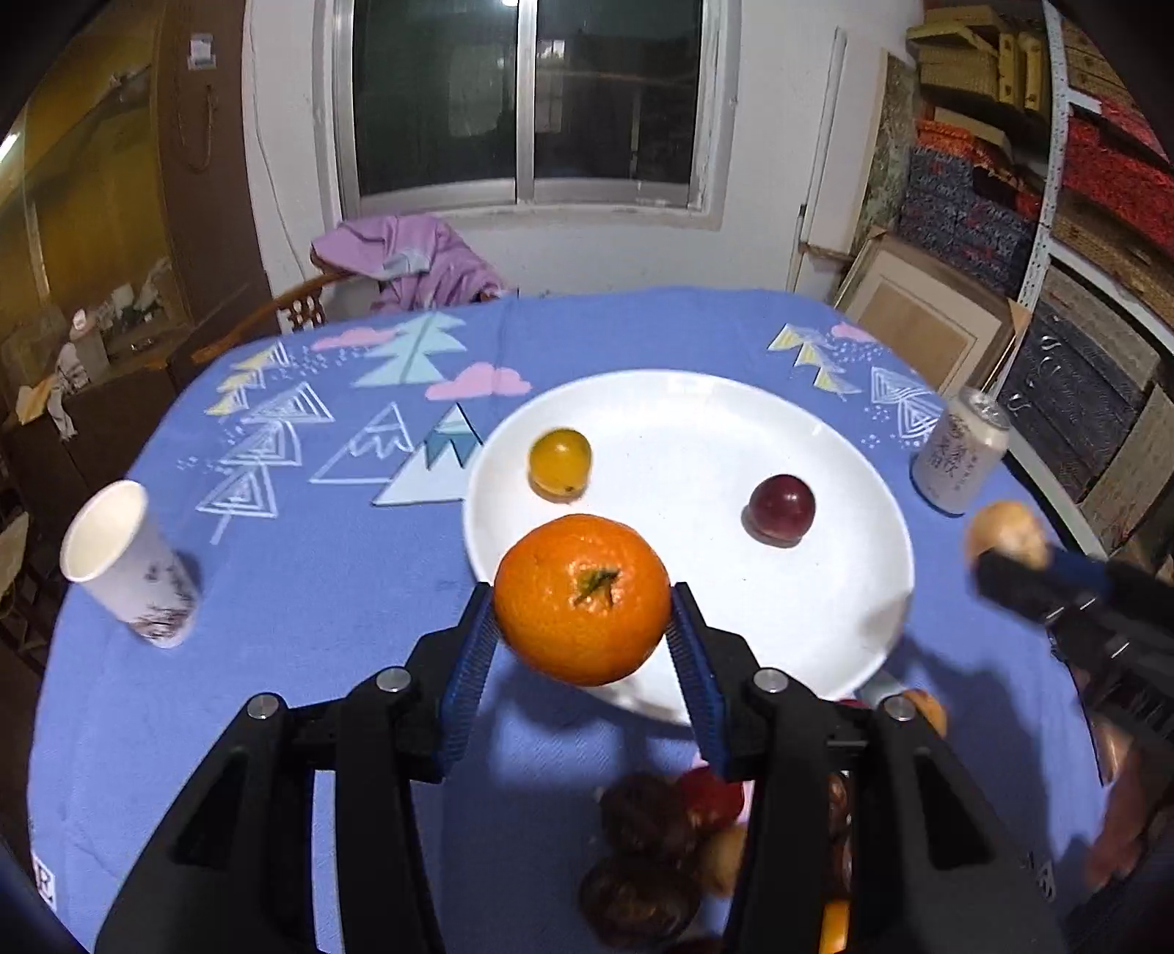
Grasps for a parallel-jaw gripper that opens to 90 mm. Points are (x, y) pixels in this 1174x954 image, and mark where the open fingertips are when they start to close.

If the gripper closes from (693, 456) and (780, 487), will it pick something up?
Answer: No

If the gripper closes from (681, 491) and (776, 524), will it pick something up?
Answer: No

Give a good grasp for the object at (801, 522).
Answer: [[734, 520], [815, 526]]

